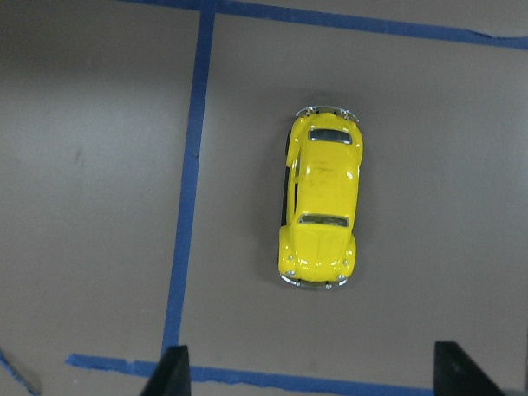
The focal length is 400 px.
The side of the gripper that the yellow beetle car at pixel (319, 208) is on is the right.
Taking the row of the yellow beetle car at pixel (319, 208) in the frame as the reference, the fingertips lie below it.
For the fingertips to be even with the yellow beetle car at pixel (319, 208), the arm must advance 3.2 inches.
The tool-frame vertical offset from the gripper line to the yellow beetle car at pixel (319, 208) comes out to 1.9 inches up.
